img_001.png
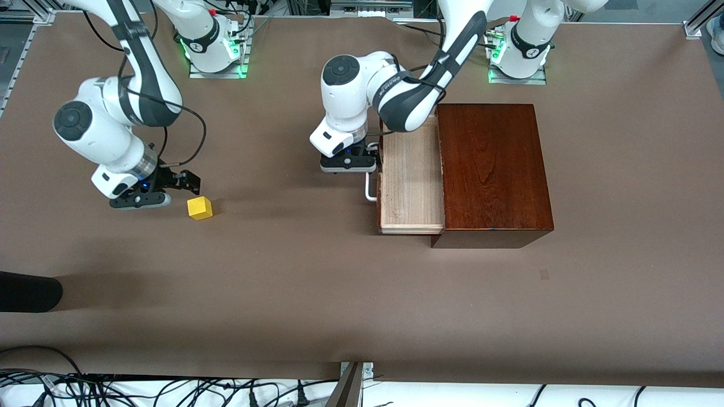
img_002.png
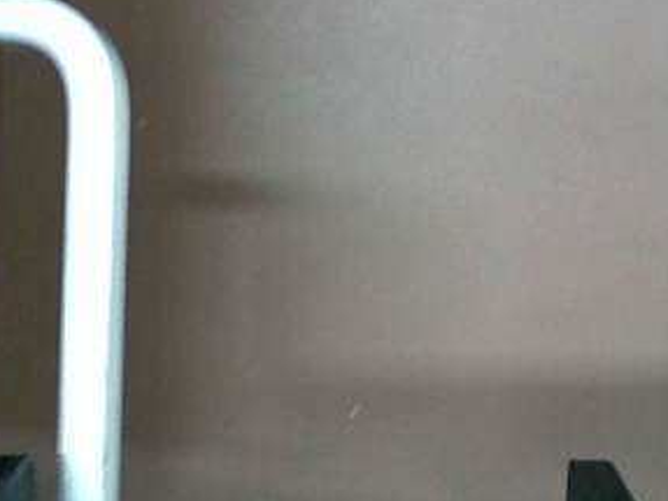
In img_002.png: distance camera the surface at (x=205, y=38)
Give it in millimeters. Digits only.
292
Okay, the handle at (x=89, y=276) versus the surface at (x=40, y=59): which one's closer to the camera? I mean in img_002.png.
handle at (x=89, y=276)
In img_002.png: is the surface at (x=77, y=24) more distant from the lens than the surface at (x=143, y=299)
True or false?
false
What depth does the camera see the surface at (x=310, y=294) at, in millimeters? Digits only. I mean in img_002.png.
298
